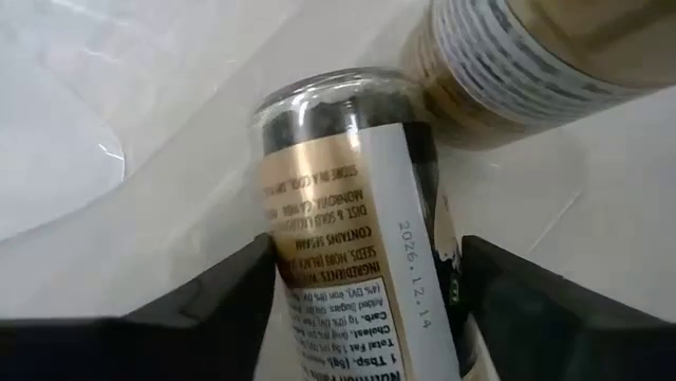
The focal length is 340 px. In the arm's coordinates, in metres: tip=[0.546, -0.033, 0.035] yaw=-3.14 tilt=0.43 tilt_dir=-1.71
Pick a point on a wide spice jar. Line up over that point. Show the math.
Wide spice jar: at (355, 201)
Where the gripper would land: (372, 253)
Gap right in the image ≈ -0.007 m
Gap up in the image ≈ 0.016 m
Image right, in the arm's axes = (cos(yaw), sin(yaw)) = (cos(-3.14), sin(-3.14)) = (-1.000, -0.002)
Image up, in the arm's axes = (-sin(yaw), cos(yaw)) = (0.002, -1.000)
Move = gap right · image right + gap up · image up = -0.007 · (-1.000, -0.002) + 0.016 · (0.002, -1.000) = (0.007, -0.016) m
Goal = tip + move = (0.546, -0.033) + (0.007, -0.016) = (0.553, -0.049) m
Length of the move = √(0.007² + (-0.016)²) = 0.017 m
Lined up already (within 0.02 m)? 0.017 < 0.02, so yes
